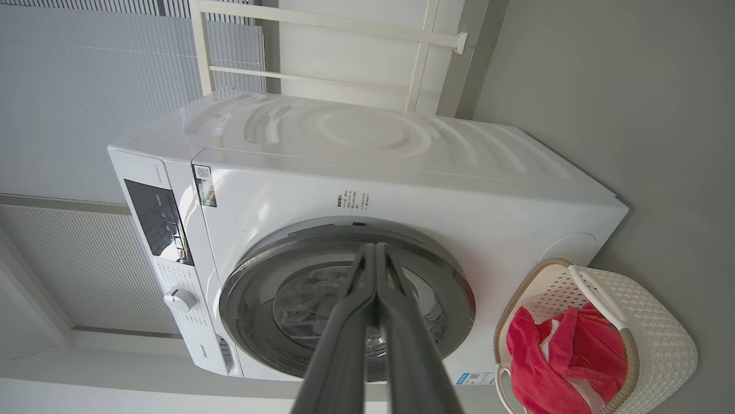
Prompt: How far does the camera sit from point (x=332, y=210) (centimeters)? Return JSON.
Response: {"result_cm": 45.0}

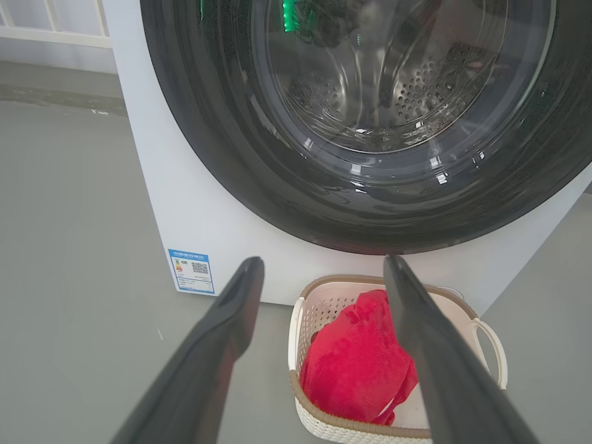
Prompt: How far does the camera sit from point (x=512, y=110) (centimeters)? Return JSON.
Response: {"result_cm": 33.0}

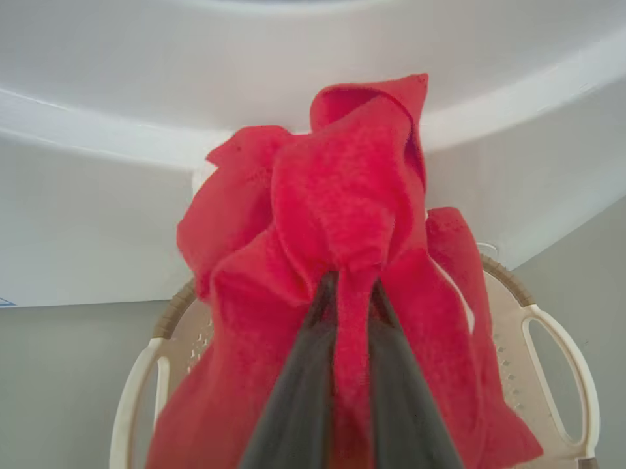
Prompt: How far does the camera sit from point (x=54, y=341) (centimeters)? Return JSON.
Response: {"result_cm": 33.3}

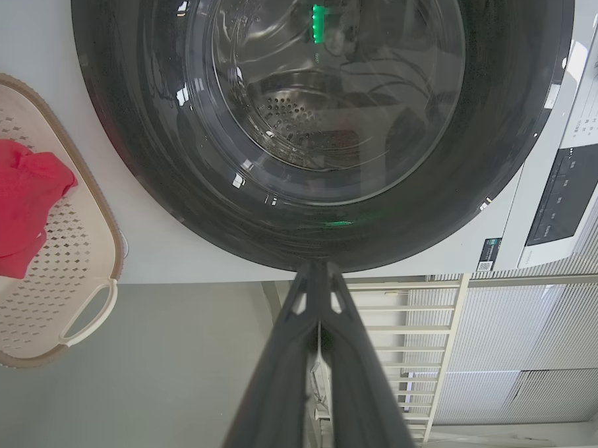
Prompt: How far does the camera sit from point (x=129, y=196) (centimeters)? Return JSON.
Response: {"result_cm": 48.0}

